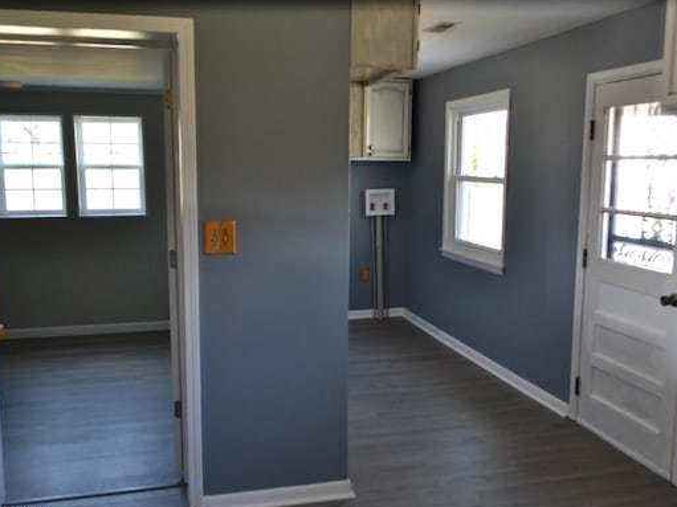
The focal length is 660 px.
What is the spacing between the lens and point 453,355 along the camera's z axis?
5.19 meters

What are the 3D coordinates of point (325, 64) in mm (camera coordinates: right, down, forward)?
(-54, -772, 2695)

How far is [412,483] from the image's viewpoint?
3092mm

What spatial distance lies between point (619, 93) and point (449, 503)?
2219 mm

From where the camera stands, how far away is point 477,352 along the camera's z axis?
501 cm

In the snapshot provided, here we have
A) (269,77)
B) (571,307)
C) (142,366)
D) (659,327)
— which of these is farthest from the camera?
(142,366)

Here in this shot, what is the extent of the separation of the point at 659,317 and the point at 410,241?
330 centimetres

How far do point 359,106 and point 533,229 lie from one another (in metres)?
1.81

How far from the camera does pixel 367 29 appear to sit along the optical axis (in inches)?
112

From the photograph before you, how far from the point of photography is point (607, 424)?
358 cm

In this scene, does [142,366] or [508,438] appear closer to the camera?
[508,438]

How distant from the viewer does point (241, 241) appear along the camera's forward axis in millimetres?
2716

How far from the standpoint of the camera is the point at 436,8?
9.82 feet

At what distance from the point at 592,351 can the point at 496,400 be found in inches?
31.0

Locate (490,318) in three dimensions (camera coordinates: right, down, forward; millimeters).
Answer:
(1119, 477, 4824)

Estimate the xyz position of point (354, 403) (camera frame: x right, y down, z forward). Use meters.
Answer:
(0.10, 0.94, 4.14)

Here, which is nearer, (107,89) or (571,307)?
(571,307)

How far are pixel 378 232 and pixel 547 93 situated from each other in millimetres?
2563

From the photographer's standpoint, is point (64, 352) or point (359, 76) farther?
point (64, 352)

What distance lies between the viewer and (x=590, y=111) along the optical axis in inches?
143

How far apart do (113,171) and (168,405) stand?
261 cm

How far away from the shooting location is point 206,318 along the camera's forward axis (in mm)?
2721

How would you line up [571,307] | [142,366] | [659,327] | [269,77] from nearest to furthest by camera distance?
[269,77], [659,327], [571,307], [142,366]
